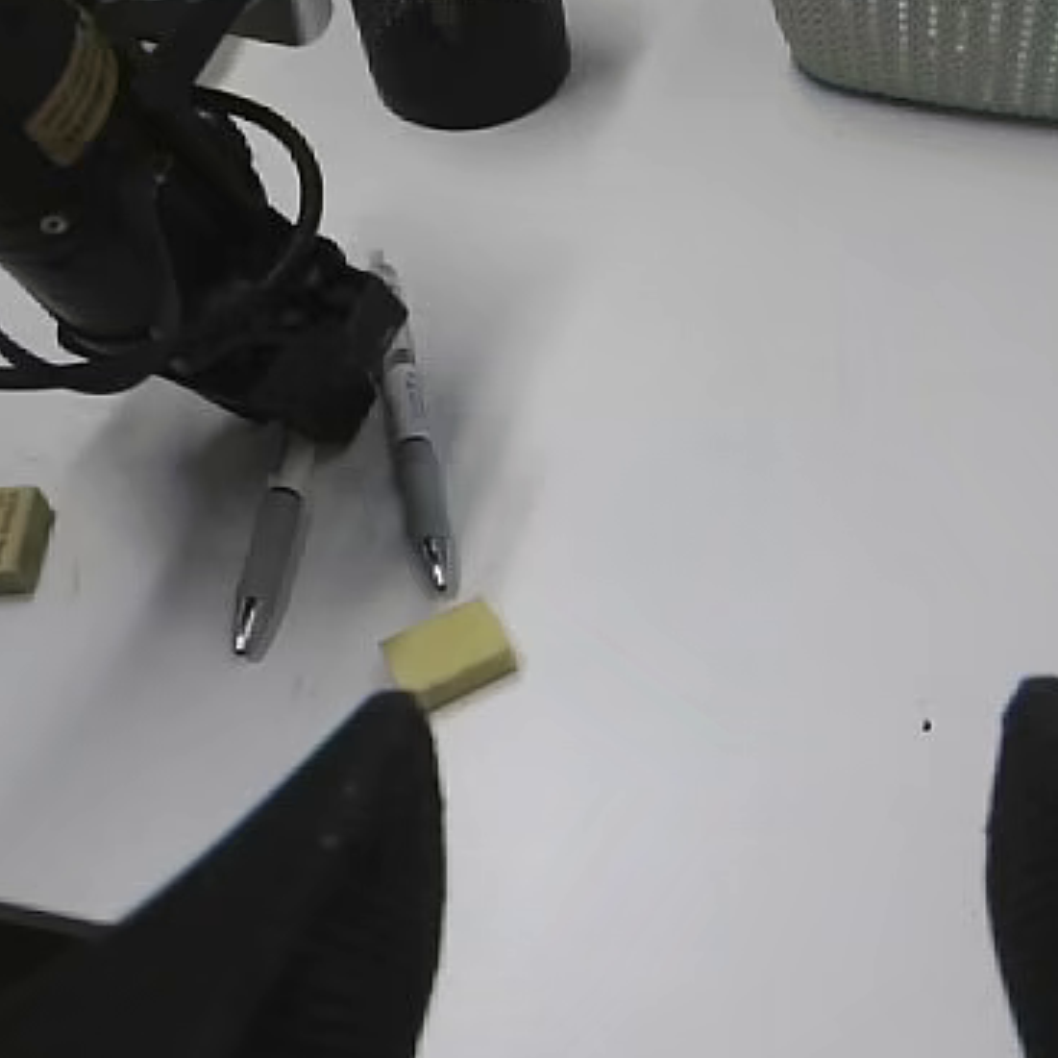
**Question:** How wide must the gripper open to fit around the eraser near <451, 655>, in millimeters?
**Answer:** 29 mm.

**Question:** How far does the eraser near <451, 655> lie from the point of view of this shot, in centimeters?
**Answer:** 36.2 cm.

